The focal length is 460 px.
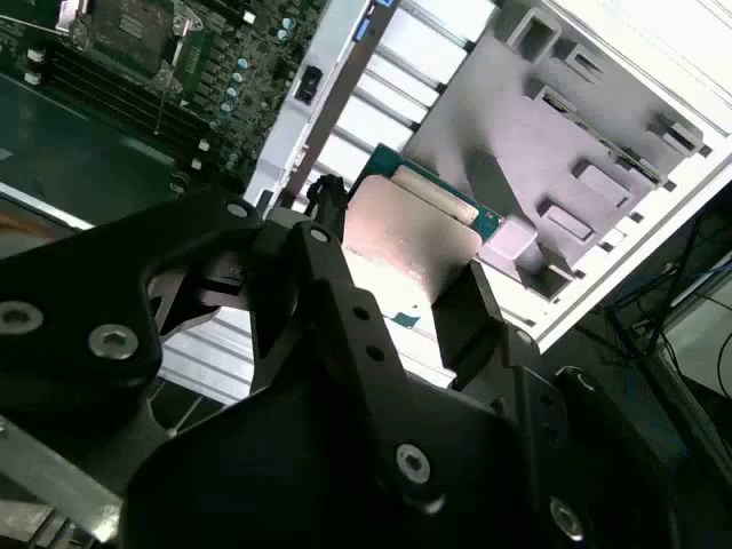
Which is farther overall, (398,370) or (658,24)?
(658,24)

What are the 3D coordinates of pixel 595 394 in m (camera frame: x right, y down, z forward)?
(0.056, 0.030, 0.110)

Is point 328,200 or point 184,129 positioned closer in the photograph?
point 328,200

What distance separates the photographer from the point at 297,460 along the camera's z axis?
66 mm

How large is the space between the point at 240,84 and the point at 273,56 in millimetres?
38

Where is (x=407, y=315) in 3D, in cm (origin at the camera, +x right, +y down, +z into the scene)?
(1.5, 1.6, 16.1)

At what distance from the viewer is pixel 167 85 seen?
0.390m

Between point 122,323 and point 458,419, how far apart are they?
2.39 inches

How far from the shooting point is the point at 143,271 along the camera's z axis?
0.079 meters

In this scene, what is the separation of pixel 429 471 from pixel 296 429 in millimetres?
21

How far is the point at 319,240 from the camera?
0.364ft

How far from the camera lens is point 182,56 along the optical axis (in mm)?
377

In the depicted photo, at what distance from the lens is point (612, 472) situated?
0.094 metres

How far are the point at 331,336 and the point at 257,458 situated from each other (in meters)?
0.026

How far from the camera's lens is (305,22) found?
1.175ft

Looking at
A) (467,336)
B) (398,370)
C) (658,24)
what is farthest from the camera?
(658,24)

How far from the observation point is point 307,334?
0.304 ft

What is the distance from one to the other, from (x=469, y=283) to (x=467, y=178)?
29.2 cm

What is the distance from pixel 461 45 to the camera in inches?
14.19

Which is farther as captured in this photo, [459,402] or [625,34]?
[625,34]

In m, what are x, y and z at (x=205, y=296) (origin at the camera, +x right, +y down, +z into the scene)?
(-0.037, 0.006, 0.104)

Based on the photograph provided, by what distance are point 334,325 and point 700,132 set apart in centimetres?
45.1

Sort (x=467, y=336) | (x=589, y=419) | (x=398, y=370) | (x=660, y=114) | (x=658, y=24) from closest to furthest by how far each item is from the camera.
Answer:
(x=398, y=370) < (x=589, y=419) < (x=467, y=336) < (x=658, y=24) < (x=660, y=114)
